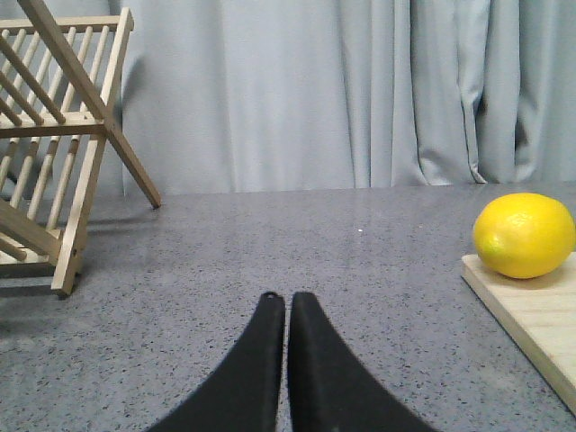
**Question:** What's the sideways correction so the jaws line up with the cutting board at pixel [535, 310]?
**Answer:** right 0.170 m

**Question:** Checking: how far is the cutting board at pixel [535, 310] from my camera right now?
**Answer:** 0.303 m

